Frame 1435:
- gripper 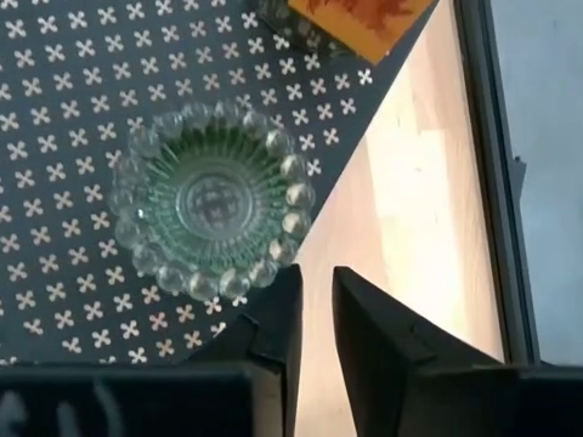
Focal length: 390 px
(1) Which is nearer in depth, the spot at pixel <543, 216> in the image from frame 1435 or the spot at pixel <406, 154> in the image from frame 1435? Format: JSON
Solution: {"value": "spot at pixel <406, 154> in the image from frame 1435"}
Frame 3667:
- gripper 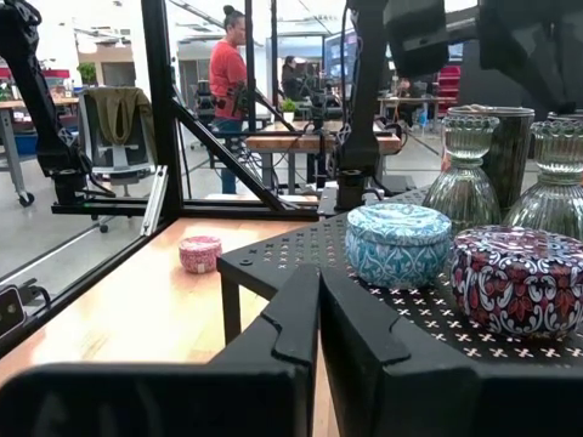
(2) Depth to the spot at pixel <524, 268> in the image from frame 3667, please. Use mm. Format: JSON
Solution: {"value_mm": 165}
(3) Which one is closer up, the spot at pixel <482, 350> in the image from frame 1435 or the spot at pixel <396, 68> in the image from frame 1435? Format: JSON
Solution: {"value": "spot at pixel <396, 68> in the image from frame 1435"}
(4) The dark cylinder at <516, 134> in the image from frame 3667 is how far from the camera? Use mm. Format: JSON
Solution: {"value_mm": 290}
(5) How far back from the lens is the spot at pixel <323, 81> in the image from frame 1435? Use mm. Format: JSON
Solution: {"value_mm": 176}
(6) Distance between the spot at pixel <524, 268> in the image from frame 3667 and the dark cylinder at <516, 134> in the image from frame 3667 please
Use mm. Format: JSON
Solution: {"value_mm": 166}
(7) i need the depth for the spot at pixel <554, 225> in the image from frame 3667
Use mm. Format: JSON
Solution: {"value_mm": 239}
